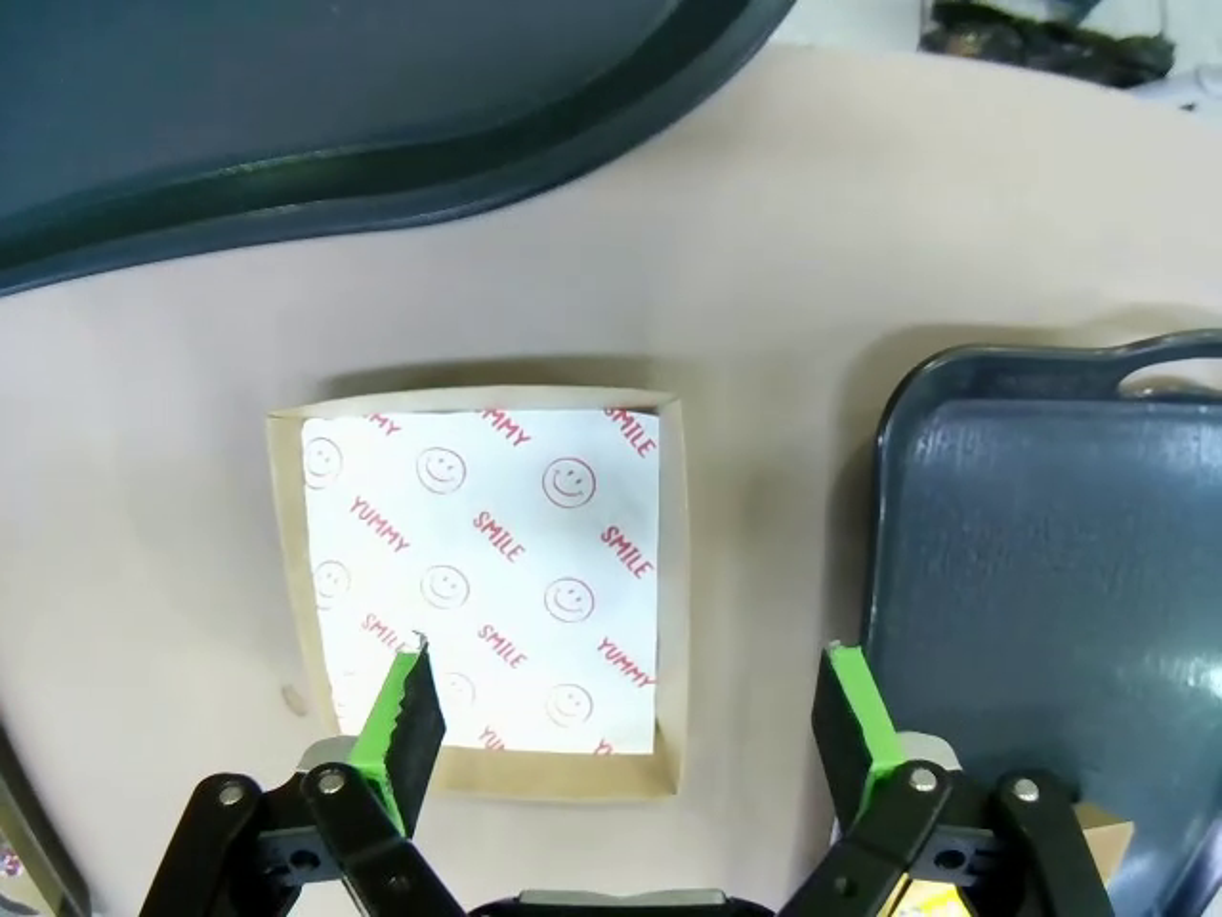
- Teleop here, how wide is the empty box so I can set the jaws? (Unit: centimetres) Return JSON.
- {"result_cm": 13.9}
